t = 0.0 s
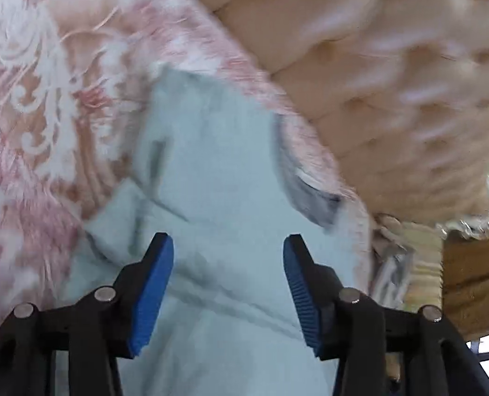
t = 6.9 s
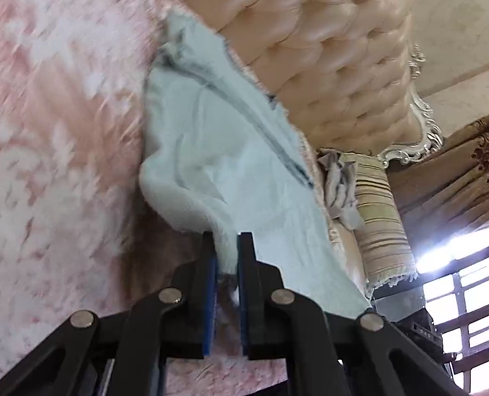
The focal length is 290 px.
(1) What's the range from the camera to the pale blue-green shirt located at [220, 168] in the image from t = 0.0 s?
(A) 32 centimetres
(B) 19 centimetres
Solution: (B)
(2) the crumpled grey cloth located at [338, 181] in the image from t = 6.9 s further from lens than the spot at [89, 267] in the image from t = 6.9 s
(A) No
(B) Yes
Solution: (B)
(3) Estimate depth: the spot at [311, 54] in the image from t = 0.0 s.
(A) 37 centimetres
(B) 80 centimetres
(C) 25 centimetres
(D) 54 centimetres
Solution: (A)
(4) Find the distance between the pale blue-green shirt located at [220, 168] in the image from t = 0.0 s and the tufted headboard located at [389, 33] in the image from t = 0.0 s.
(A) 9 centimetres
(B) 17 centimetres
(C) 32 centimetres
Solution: (C)
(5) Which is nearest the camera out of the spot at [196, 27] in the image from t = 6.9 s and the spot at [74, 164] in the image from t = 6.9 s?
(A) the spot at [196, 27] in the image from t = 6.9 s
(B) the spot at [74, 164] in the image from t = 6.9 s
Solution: (B)
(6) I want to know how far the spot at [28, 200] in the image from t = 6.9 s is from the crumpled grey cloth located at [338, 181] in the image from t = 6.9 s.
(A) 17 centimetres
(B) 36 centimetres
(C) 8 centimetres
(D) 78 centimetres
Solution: (D)
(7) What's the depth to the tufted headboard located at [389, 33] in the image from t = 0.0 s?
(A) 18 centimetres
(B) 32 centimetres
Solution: (B)
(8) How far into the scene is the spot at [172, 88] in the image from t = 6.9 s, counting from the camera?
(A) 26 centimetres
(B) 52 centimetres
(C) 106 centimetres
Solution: (A)
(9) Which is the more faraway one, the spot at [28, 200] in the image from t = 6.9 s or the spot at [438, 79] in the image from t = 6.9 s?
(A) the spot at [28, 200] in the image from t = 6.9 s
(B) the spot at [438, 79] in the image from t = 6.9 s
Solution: (B)
